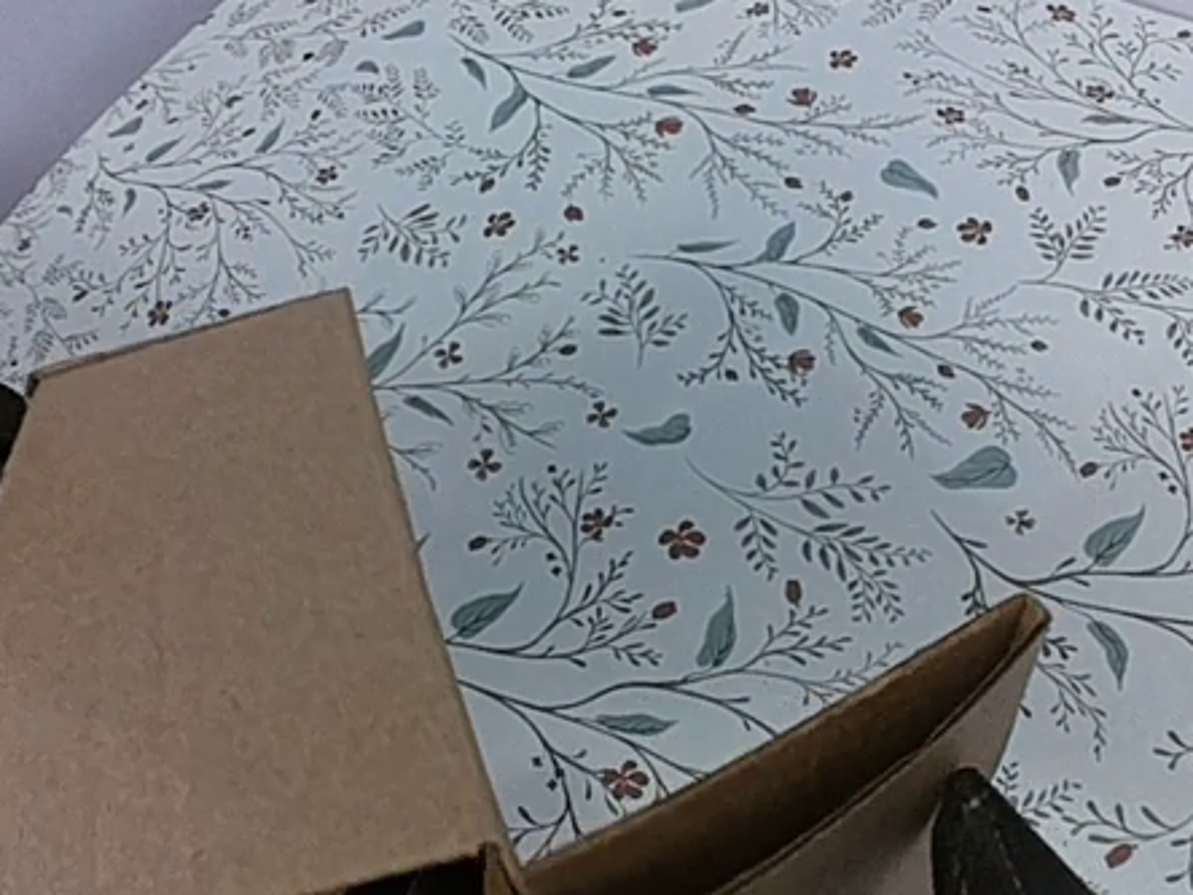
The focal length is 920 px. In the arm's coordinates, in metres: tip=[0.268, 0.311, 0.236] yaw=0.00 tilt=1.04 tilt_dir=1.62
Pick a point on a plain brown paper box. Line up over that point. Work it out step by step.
Plain brown paper box: pixel (210, 729)
Going straight down, the gripper lands at: (705, 821)
Offset right in the image ≈ -0.047 m
Offset up in the image ≈ 0.004 m
Image right, in the arm's axes = (cos(yaw), sin(yaw)) = (cos(0.00), sin(0.00)) = (1.000, 0.000)
Image up, in the arm's axes = (-sin(yaw), cos(yaw)) = (0.000, 1.000)
Move = offset right · image right + offset up · image up = -0.047 · (1.000, 0.000) + 0.004 · (0.000, 1.000) = (-0.047, 0.004) m
Target = tip + move = (0.268, 0.311) + (-0.047, 0.004) = (0.221, 0.315) m
Length of the move = √((-0.047)² + 0.004²) = 0.047 m
Lined up to begin with (within 0.02 m)? 0.047 ≥ 0.02, so no
